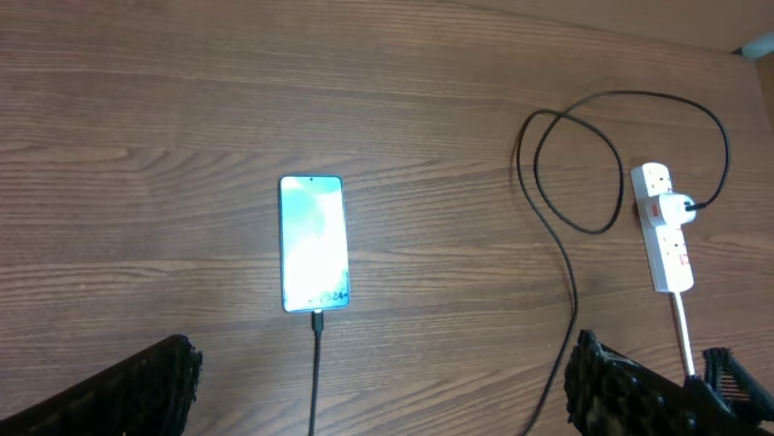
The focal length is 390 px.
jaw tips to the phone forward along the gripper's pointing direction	34 centimeters
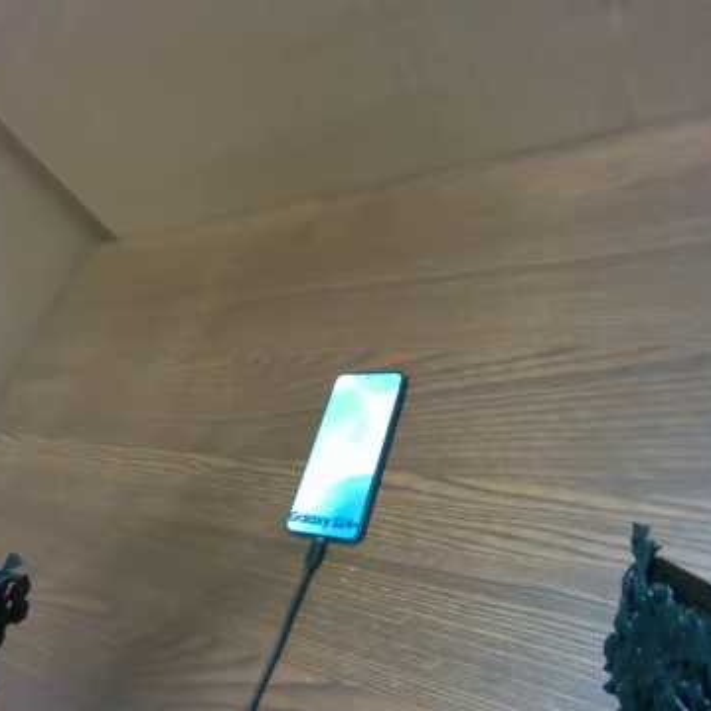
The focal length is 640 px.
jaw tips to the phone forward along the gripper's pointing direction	36 centimeters
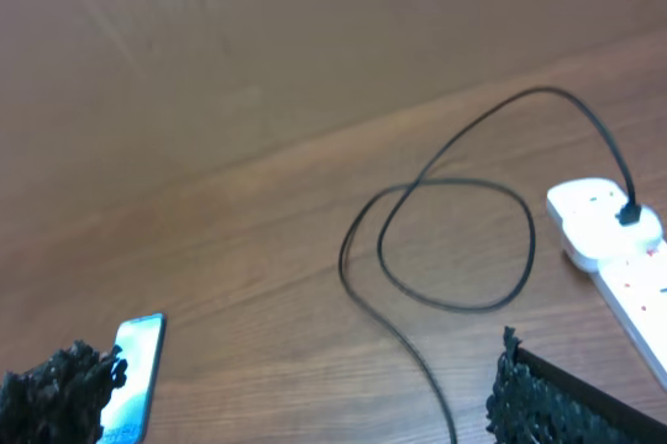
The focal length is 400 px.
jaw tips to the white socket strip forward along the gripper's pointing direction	21 centimeters
